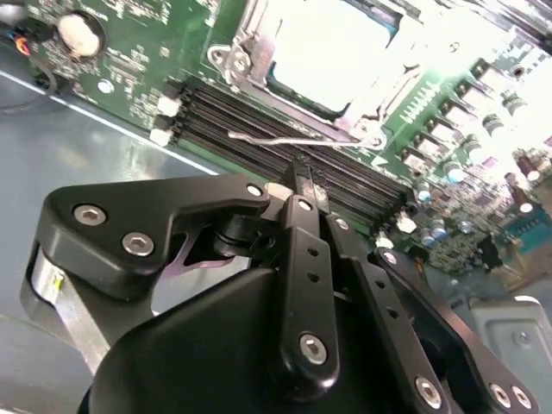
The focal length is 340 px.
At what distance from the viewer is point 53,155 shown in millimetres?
171

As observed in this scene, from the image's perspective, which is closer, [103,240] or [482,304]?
[103,240]

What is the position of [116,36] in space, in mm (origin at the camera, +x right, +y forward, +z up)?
(-80, 171, 85)

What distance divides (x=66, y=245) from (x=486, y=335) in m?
0.197

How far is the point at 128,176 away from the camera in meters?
0.181

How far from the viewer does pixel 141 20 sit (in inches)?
6.46

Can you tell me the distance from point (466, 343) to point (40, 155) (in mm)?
194

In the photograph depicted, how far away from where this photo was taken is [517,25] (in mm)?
139

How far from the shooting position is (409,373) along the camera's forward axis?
0.066 meters

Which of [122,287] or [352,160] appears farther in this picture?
[352,160]

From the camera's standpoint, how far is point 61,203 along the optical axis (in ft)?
0.232

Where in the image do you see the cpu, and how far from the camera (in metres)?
[332, 48], 0.151 metres

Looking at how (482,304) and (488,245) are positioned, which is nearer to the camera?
(482,304)

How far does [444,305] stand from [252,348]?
0.222 ft

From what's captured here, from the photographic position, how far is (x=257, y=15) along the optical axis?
14.9 cm

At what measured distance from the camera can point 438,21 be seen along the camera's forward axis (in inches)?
5.60

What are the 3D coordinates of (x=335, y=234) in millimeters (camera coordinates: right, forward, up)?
(21, 117, -10)

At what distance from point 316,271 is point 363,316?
0.052 ft
